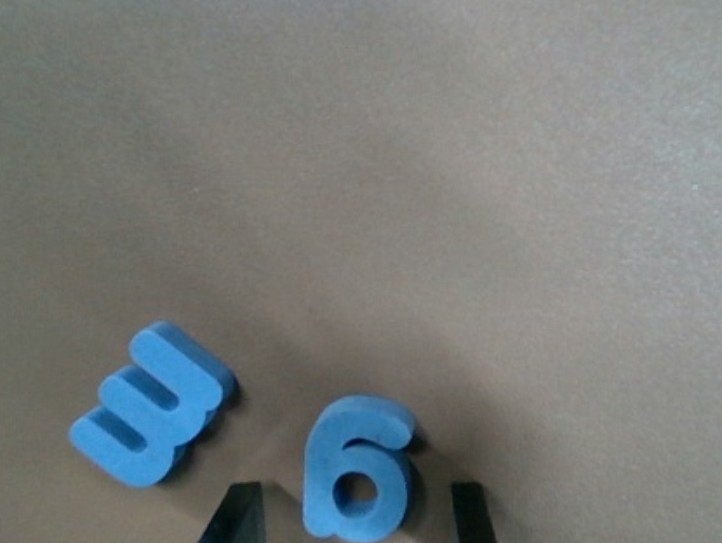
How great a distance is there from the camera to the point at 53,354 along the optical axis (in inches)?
6.53

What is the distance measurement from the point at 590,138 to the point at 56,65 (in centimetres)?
11.6

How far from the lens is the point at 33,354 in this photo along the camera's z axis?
167mm

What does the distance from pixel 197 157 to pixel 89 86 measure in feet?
0.093

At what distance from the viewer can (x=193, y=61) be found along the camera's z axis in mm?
145

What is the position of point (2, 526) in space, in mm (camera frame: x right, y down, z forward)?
(-93, 66, 179)

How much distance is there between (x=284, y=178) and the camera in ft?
0.483

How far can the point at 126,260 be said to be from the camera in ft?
0.517

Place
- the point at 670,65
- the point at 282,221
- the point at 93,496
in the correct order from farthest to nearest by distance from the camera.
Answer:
the point at 93,496
the point at 282,221
the point at 670,65

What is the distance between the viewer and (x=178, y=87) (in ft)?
0.482

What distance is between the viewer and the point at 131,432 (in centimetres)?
16.2

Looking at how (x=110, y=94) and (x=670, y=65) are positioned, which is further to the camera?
(x=110, y=94)

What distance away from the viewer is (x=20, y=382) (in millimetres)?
169

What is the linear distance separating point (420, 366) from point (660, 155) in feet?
0.221

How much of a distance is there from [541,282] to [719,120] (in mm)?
48

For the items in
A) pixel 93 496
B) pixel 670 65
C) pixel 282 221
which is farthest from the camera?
pixel 93 496

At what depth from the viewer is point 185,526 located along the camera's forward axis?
0.170 m

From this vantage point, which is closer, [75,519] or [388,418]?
[388,418]

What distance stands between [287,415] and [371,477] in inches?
0.97

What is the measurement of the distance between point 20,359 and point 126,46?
8.0cm

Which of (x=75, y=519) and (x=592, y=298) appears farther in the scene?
(x=75, y=519)

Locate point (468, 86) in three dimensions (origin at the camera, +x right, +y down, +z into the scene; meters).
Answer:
(0.022, -0.038, 0.136)

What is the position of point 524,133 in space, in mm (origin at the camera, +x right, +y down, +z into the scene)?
(34, -28, 136)
